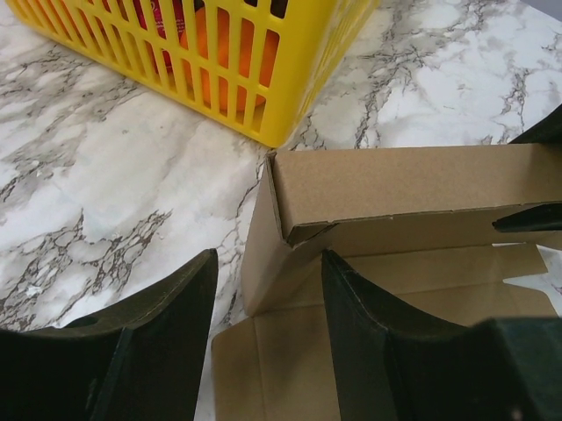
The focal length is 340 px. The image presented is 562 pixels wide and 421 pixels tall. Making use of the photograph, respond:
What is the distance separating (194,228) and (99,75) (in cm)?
16.7

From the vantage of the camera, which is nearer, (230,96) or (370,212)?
(370,212)

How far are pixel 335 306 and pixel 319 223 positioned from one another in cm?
2.8

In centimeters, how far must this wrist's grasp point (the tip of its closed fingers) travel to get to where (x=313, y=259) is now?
2.0

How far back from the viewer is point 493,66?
15.48 inches

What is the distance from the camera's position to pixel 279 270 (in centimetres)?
13.9

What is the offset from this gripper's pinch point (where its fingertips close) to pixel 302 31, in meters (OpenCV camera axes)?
(0.016, -0.110, 0.020)

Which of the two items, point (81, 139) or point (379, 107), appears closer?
point (81, 139)

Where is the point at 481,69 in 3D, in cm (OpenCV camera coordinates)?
(22.5, -16.4, 38.6)

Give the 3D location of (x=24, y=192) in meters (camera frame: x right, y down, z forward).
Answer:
(-0.176, -0.015, 0.230)

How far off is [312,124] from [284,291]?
0.546 ft

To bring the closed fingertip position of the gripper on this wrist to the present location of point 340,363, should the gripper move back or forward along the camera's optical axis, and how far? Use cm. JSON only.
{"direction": "back", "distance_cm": 4.7}

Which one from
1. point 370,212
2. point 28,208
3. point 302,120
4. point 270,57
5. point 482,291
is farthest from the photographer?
point 302,120

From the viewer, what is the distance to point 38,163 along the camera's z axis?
242mm

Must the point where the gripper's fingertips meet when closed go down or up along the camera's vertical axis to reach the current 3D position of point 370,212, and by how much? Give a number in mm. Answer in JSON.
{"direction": "up", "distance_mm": 19}

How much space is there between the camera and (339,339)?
10.3 centimetres

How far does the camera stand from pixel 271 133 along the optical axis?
0.830ft

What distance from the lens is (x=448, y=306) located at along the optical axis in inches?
9.54

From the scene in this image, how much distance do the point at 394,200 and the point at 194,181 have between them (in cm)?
18.1

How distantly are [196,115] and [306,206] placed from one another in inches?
8.47

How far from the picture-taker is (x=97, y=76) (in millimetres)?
289

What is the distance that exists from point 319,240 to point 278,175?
30 millimetres

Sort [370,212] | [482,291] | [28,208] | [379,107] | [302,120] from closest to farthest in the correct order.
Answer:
[370,212]
[28,208]
[482,291]
[302,120]
[379,107]

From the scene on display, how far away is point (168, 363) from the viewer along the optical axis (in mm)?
85

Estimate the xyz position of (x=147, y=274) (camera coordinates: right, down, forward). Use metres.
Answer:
(-0.087, 0.038, 0.219)

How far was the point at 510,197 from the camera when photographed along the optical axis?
0.384 ft

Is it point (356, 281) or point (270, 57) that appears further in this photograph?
point (270, 57)
